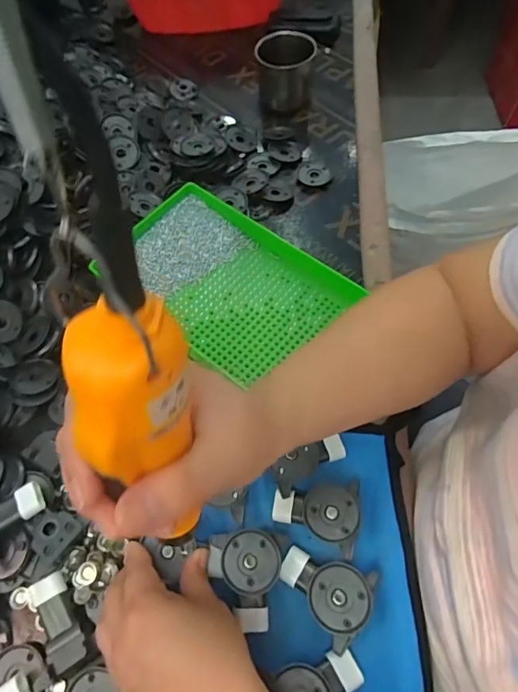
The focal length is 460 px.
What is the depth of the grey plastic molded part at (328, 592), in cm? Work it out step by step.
Edges: (279, 576), (372, 607)
Actual span ≈ 7.0 cm
Span in the image = √((372 − 279)² + (607 − 576)²) = 98 px
Distance = focal length × actual span ÷ span in the image = 460 × 7.0 ÷ 98 = 32.9 cm
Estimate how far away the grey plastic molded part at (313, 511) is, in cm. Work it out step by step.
Edges: (272, 518), (360, 518)
Actual span ≈ 6.8 cm
Span in the image = 360 − 272 = 88 px
Distance = focal length × actual span ÷ span in the image = 460 × 6.8 ÷ 88 = 35.5 cm
